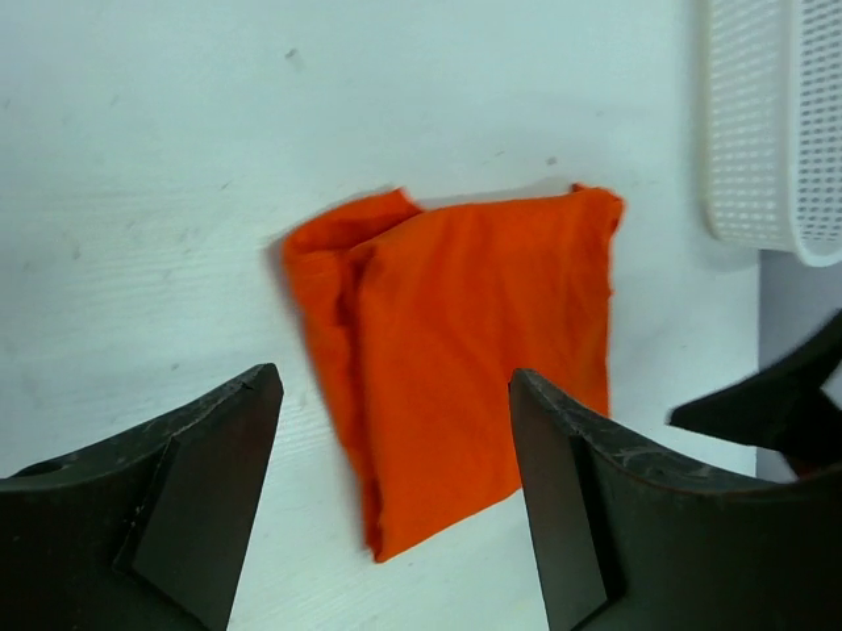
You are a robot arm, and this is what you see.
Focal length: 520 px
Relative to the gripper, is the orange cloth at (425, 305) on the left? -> no
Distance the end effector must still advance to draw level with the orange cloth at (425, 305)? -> 11.2 centimeters
